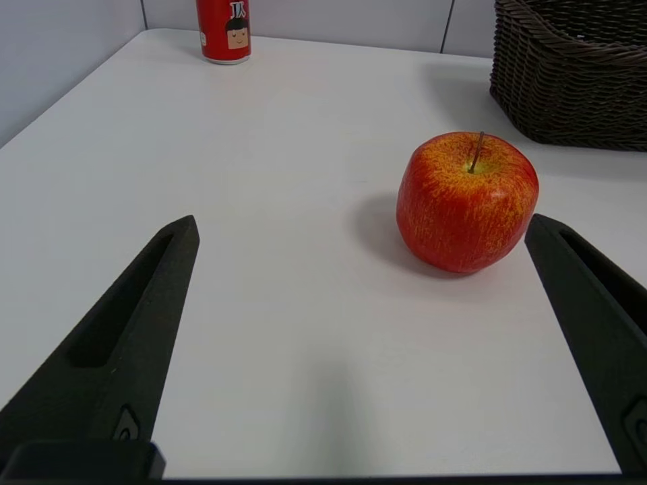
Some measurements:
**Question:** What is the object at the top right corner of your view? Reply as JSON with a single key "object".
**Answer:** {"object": "dark brown woven basket"}

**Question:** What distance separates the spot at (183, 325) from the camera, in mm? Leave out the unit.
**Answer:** 221

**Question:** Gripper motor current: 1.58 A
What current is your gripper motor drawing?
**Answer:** My gripper motor is drawing 1.58 A.

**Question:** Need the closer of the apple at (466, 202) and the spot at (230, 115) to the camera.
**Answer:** apple at (466, 202)

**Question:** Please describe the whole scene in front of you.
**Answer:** I see a white tabletop with a red and yellow apple on it, between my two dark gripper fingers and closer to the right one. Further back there is a red can on the left and a dark woven basket on the right. Pale panels or walls border the table at the back and left.

